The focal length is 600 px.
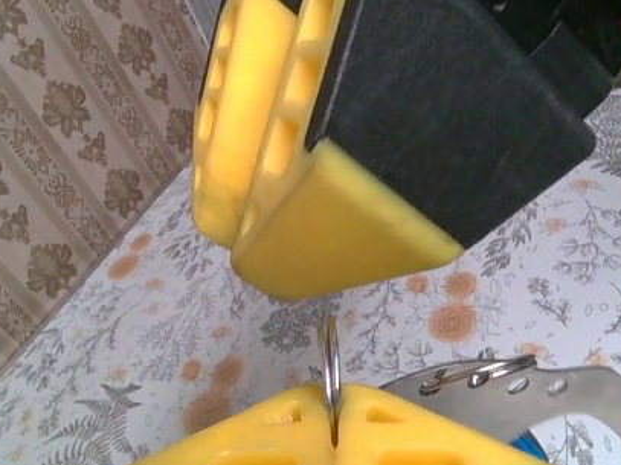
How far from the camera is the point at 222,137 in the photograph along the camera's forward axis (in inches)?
5.49

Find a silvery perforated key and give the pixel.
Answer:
[592,403]

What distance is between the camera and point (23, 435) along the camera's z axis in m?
0.568

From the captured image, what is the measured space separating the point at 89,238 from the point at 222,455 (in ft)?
2.449

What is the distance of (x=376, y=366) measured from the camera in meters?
0.490

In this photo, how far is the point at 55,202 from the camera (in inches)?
28.46

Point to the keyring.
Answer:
[330, 362]

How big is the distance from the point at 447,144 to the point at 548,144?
0.021 meters

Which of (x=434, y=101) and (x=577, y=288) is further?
(x=577, y=288)

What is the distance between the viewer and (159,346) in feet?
1.947

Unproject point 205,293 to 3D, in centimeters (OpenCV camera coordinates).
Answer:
(-11.0, 6.3, 62.8)

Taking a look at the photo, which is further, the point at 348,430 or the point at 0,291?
the point at 0,291

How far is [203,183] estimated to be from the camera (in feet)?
0.464

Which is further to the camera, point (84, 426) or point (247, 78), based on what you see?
point (84, 426)

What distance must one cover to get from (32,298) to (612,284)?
0.617m

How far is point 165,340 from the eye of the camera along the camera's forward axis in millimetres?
596

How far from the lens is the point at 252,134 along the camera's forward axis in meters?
0.141

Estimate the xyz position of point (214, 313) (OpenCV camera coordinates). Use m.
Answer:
(-0.096, 0.080, 0.602)

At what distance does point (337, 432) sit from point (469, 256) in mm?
485
